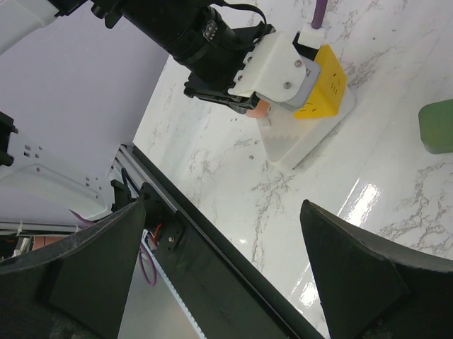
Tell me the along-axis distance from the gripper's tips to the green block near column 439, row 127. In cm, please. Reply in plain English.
Moving straight along its axis, the tool tip reaches the level of the green block near column 439, row 127 after 12.2 centimeters.

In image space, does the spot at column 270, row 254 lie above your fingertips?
No.

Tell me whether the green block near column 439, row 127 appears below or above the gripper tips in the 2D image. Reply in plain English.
The green block near column 439, row 127 appears above the gripper tips in the 2D image.

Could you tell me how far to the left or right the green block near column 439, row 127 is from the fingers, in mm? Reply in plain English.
The side offset from the fingertips to the green block near column 439, row 127 works out to 211 millimeters right.

